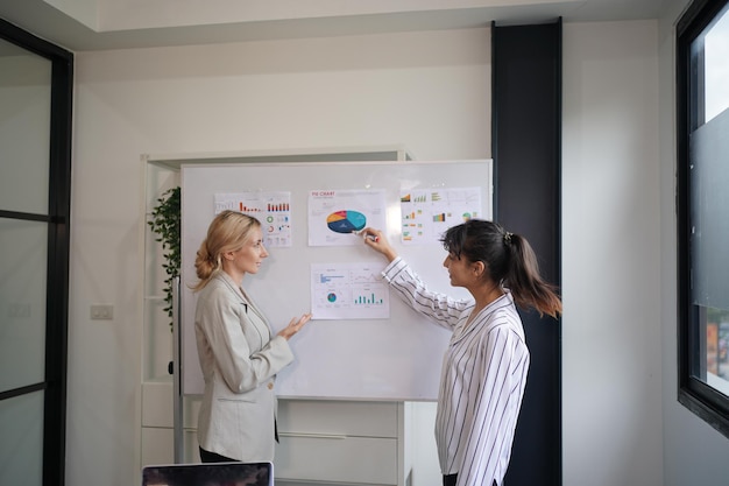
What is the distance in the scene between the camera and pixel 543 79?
2.89 metres

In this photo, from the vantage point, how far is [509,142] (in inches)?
114

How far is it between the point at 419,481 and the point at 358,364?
0.92 meters

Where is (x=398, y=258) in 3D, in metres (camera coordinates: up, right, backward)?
(-0.06, 0.14, -2.39)

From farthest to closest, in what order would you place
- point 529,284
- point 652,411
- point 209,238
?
point 652,411, point 209,238, point 529,284

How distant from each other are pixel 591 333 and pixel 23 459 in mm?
3055

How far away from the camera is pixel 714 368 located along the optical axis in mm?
2271

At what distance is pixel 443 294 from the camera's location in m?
2.41

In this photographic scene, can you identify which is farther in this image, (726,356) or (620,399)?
(620,399)

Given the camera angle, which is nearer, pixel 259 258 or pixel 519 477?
pixel 259 258

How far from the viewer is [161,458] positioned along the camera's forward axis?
9.39ft

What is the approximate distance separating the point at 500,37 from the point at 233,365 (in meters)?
2.04

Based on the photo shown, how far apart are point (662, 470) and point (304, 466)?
1707mm

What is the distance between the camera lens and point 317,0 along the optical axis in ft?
9.29

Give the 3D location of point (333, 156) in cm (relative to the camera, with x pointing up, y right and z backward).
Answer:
(42, -15, -283)

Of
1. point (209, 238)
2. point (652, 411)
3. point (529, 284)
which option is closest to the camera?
point (529, 284)

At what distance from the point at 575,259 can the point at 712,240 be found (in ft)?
2.34

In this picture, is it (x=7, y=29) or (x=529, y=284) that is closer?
(x=529, y=284)

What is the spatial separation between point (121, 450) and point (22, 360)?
0.73 metres

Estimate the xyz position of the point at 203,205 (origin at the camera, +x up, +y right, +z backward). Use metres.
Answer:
(0.16, -0.71, -2.56)

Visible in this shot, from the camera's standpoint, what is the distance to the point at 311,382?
8.14 feet

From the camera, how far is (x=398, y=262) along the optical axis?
93.7 inches

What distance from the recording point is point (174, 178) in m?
3.16
